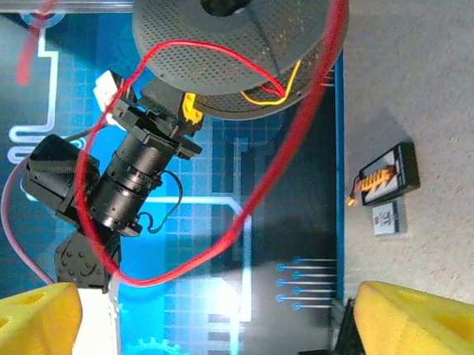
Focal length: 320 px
What forward advance puts the fingertips level with the grey perforated spool at (x=275, y=32)? Report lengths in inches. Return JSON.
Answer:
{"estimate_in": 8}
The grey perforated spool at (x=275, y=32) sideways from the fingers: how far? Report lengths in inches. Return JSON. Count right as positive.
Answer:
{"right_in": 2}
